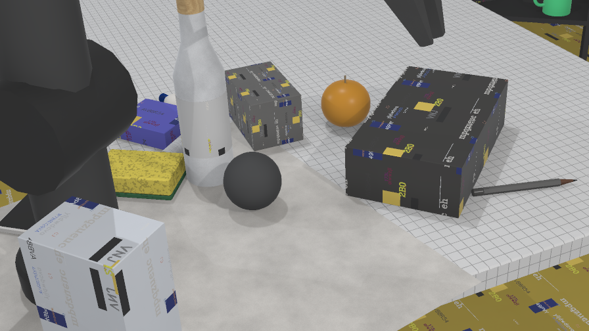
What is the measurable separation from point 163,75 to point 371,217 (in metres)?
0.499

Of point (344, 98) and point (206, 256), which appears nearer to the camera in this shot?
point (206, 256)

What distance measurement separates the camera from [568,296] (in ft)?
6.283

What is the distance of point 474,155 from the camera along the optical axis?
931mm

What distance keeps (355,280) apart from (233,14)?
783 mm

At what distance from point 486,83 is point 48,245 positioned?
62.3 centimetres

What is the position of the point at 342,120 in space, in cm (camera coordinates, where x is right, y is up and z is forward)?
(6.3, 5.9, 107.7)

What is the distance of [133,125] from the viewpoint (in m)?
1.083

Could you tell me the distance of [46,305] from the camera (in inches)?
26.34

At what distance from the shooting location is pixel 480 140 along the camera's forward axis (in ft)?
3.126

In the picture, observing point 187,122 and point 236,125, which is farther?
point 236,125

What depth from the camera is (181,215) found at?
0.947 m

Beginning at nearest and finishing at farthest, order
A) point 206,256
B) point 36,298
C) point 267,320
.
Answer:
point 36,298
point 267,320
point 206,256

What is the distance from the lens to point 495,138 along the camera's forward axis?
1.048m

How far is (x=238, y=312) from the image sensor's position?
2.619 feet

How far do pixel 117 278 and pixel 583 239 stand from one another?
51.5 centimetres

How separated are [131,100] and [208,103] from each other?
0.164 meters

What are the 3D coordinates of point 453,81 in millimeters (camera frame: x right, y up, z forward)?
(205, 108, 1057)

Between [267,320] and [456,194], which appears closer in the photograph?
[267,320]

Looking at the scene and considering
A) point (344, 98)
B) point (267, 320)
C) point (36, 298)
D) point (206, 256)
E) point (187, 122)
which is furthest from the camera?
point (344, 98)

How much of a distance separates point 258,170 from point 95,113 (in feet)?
0.735

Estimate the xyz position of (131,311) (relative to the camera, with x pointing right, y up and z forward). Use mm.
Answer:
(-125, -112, 632)

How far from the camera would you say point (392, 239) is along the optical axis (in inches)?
34.92
